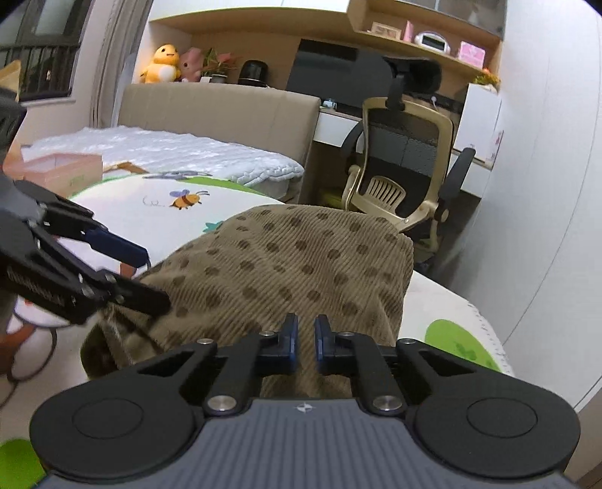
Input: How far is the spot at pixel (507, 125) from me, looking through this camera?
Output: The depth is 0.939 meters.
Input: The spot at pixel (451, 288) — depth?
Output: Maybe 1.247 meters.
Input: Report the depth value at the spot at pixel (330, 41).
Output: Looks like 1.425 meters.
